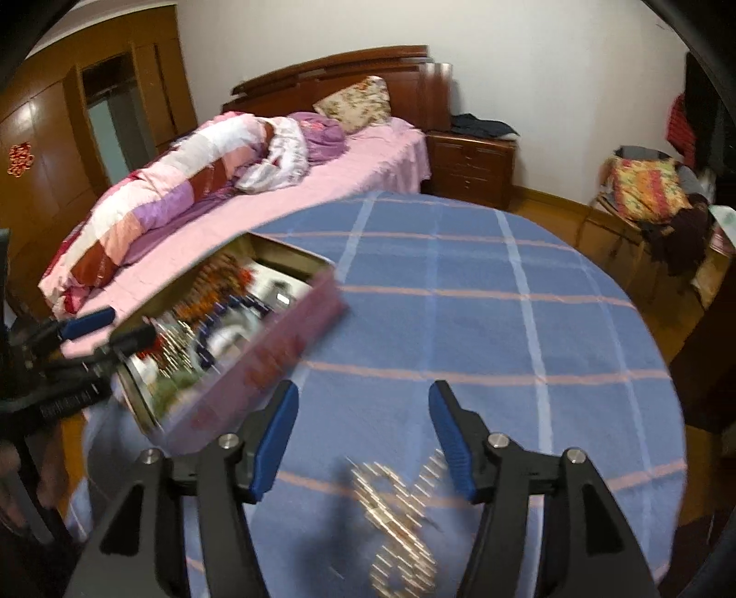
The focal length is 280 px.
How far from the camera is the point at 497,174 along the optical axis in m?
1.34

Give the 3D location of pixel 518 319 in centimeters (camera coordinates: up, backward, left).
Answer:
(-0.4, -21.9, -13.9)

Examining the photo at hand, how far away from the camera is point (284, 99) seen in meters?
1.65

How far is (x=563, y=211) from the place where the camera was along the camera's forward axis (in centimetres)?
153.1

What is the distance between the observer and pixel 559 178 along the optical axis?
1441 mm

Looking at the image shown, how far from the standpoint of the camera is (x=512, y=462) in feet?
0.20

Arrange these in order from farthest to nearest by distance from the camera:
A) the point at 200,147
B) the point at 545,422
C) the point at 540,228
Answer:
the point at 200,147 > the point at 540,228 > the point at 545,422

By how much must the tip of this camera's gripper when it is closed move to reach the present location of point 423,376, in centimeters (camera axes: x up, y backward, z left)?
(-0.9, -6.9, -4.6)

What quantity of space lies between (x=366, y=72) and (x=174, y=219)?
5.014ft

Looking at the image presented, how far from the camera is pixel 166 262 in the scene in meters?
0.68

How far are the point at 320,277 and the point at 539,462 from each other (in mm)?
191

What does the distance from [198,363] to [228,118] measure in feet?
3.61

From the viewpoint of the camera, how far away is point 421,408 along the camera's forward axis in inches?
7.16

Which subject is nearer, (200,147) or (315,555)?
(315,555)

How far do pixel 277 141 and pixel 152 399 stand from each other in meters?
1.13

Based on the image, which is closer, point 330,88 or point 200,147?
point 200,147

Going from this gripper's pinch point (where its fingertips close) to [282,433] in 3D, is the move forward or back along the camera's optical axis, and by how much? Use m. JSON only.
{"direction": "back", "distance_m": 0.044}

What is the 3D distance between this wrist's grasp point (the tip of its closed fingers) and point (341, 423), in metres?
0.07

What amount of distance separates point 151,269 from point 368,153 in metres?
1.03

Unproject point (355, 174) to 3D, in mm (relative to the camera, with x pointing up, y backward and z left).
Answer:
(526, -965, 12)

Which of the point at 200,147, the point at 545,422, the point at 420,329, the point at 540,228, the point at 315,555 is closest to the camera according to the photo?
the point at 315,555

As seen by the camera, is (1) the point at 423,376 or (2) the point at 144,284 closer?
(1) the point at 423,376

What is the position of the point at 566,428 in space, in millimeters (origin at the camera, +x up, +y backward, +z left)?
(-79, -145, -144)

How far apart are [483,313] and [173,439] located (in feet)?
0.86

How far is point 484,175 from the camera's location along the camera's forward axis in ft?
4.55

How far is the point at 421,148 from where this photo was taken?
136.7 cm

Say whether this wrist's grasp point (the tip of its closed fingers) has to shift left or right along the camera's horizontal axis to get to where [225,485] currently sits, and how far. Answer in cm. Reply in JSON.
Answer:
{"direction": "left", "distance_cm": 3.3}
